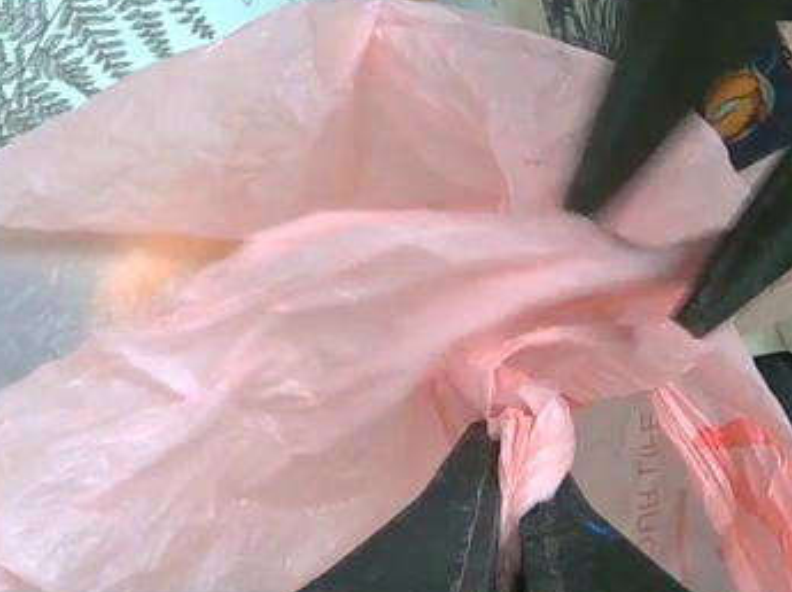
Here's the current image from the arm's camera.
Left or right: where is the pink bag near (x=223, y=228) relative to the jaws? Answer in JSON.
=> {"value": "left"}
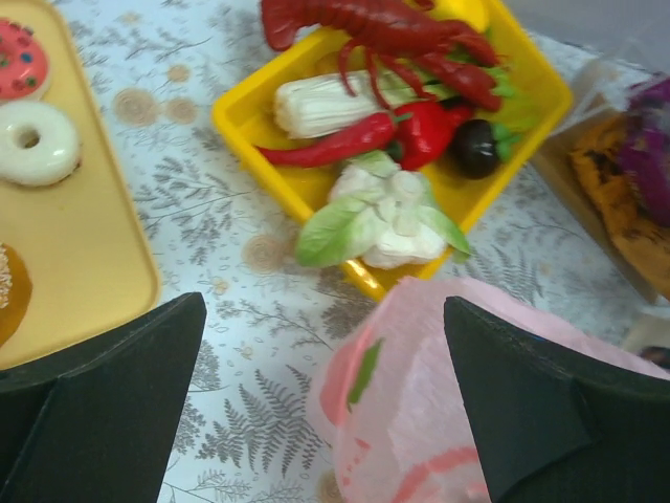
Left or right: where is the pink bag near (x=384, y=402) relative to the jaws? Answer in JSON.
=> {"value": "right"}
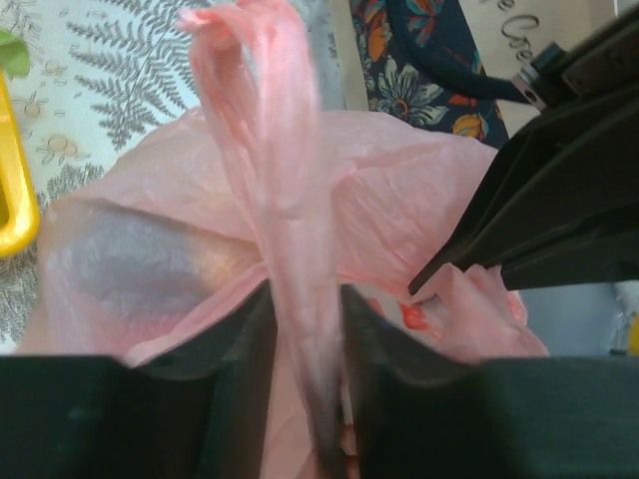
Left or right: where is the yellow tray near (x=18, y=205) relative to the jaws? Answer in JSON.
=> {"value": "left"}
